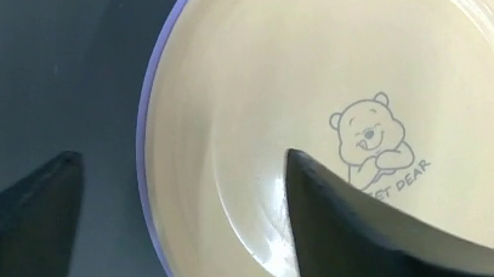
**To grab the lavender plate at (149, 101), do I steer left or right?**
Left

**Project the fingertip-to-lavender plate at (149, 101) vector onto the approach axis: how long is it (centimetres)?**
3 cm

